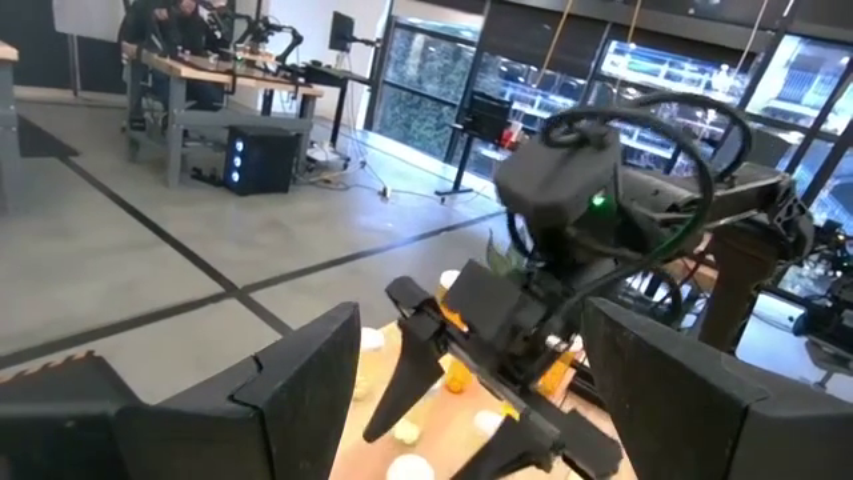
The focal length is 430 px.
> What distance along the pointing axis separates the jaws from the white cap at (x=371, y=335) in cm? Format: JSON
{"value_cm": 22.1}
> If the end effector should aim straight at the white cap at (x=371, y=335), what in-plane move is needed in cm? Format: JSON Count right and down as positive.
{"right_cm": -6.1, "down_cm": 14.2}
